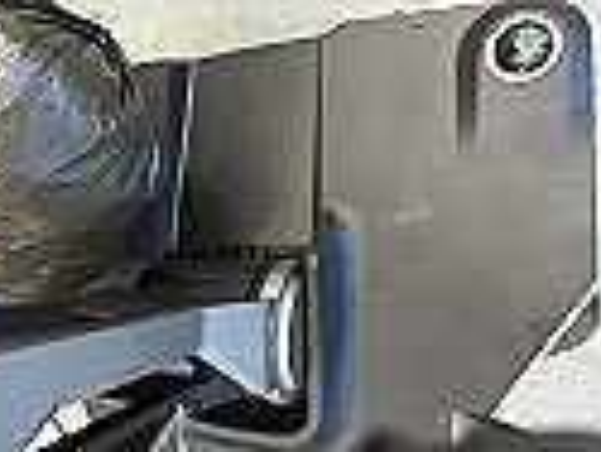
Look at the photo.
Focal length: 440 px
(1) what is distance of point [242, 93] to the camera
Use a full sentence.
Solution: The distance from the camera to point [242, 93] is 50.9 cm.
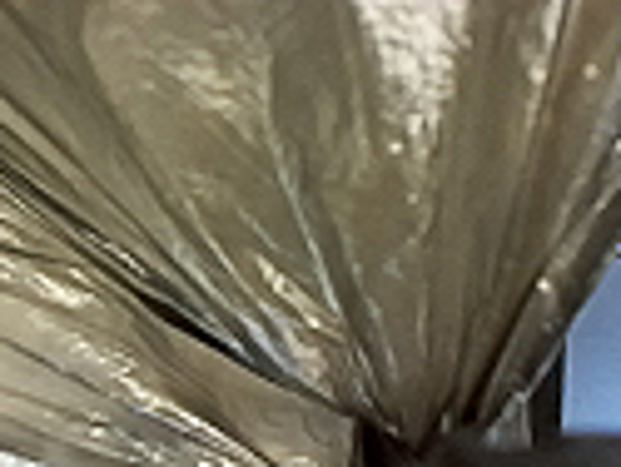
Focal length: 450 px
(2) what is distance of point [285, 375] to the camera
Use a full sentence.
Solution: The distance from the camera to point [285, 375] is 12.8 cm.
